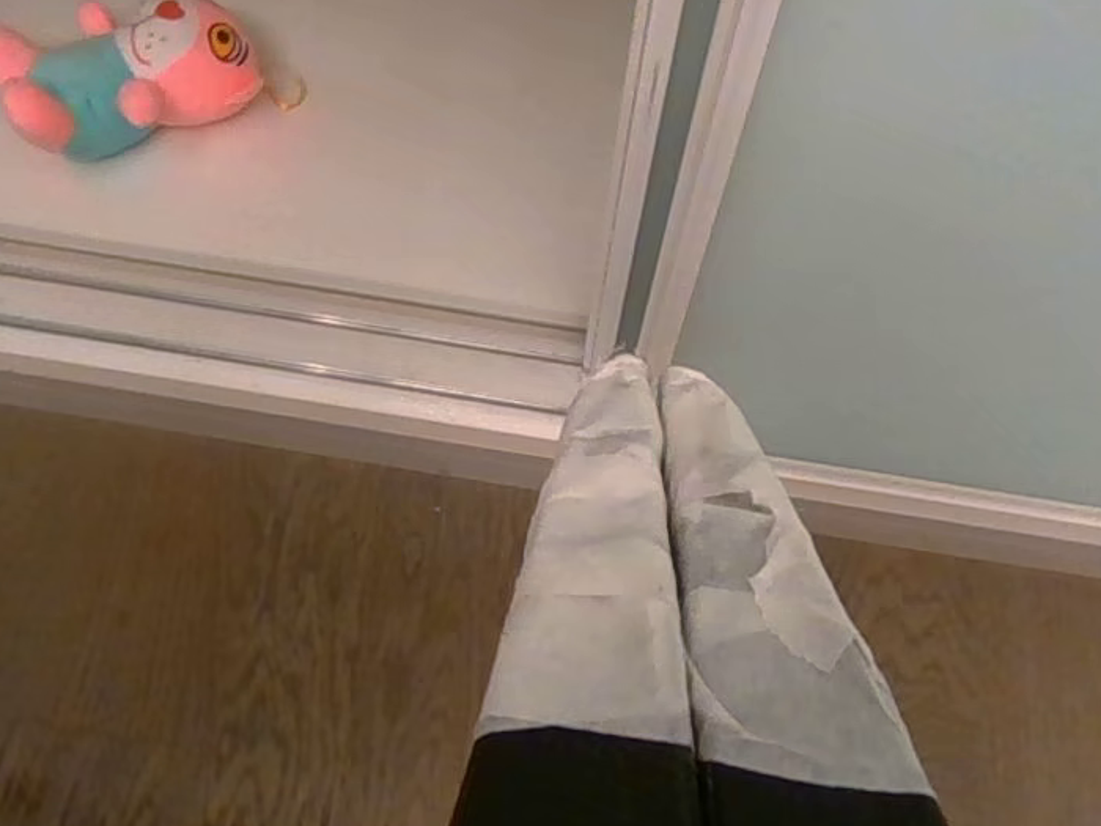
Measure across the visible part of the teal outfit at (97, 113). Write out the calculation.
True span ≈ 7.9 cm
Edges: (66, 44), (116, 153)
Apparent span = √((116 − 66)² + (153 − 44)²) = 120 px
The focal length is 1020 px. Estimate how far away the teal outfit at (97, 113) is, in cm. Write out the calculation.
Depth = focal length × true span / apparent span = 1020 × 7.9 / 120 = 67.2 cm
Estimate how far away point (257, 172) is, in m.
0.76
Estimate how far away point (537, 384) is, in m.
0.70
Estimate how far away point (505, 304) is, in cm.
72.3
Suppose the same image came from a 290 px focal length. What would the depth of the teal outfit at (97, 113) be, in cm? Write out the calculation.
Depth = focal length × true span / apparent span = 290 × 7.9 / 120 = 19.1 cm
